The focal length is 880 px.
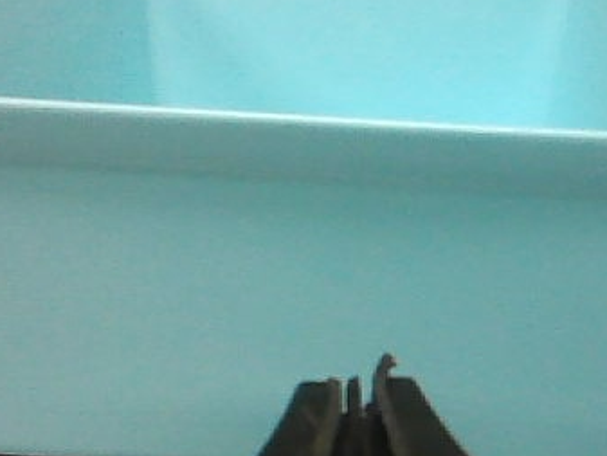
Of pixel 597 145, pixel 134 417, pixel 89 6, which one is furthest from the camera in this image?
pixel 89 6

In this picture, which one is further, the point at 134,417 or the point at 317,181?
the point at 134,417

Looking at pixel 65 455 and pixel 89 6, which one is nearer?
pixel 65 455

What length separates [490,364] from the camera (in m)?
0.205

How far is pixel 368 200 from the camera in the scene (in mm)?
187

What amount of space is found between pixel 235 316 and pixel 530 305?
68mm

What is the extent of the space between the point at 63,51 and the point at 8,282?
182mm

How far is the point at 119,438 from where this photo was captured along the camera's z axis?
22.9cm

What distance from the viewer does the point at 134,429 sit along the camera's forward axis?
0.227 meters

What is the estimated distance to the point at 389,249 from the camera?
0.193 meters

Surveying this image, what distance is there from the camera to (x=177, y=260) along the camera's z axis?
0.656 ft

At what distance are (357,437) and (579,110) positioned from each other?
317 mm

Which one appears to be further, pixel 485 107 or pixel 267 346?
pixel 485 107

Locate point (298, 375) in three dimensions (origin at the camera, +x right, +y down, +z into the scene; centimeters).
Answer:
(-0.1, 3.6, 21.3)

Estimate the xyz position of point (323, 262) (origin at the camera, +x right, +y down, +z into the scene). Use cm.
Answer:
(0.4, 0.8, 19.6)

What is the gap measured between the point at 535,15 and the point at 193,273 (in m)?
0.318

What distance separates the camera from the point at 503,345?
7.97 inches

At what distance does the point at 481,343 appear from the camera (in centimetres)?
20.3

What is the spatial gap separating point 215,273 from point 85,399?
0.052 m

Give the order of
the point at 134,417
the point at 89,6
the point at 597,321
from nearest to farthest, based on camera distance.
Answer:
the point at 597,321
the point at 134,417
the point at 89,6

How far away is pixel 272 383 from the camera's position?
214mm

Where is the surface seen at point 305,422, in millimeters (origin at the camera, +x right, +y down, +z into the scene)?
(0, 24, 107)

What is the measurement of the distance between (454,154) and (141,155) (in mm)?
65
